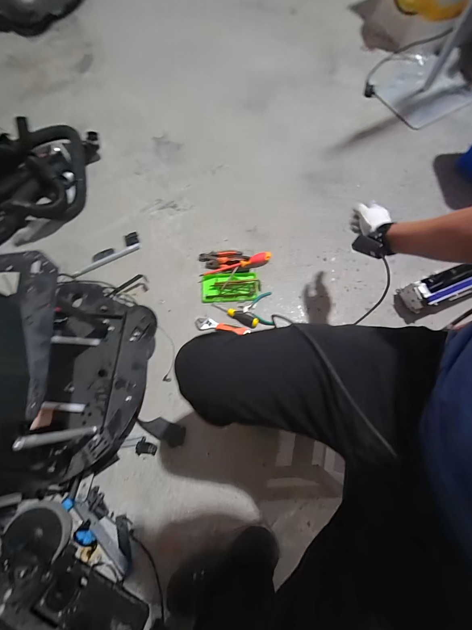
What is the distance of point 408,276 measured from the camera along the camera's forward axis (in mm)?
907

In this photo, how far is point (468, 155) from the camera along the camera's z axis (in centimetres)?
97.6

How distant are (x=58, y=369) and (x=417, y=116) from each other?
1.705 metres

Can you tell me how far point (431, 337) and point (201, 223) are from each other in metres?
0.834

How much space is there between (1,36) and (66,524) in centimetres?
217.8

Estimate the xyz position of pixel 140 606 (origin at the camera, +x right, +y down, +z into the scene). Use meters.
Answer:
(-0.233, 0.712, 0.659)

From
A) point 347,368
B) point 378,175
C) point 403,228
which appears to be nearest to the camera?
point 347,368

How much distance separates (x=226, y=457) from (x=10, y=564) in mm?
524

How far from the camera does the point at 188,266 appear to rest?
0.969 metres

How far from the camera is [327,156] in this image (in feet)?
3.655

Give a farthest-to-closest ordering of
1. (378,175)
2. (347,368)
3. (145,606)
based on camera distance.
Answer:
(378,175)
(145,606)
(347,368)

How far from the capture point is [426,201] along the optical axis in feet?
3.452

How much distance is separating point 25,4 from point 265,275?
5.819ft

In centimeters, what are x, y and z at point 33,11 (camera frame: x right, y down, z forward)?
(-99.6, -148.9, 132.2)

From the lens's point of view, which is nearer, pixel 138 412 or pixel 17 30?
pixel 138 412

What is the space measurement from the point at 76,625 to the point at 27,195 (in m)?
1.322

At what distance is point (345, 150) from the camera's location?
1.120 meters

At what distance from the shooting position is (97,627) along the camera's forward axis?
0.575 metres

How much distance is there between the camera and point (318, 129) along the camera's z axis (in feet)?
3.561

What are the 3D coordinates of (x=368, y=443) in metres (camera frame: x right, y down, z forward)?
(0.168, 0.163, 0.342)

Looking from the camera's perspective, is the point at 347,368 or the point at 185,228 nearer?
the point at 347,368

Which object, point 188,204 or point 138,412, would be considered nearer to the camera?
point 138,412

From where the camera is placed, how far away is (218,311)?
35.93 inches
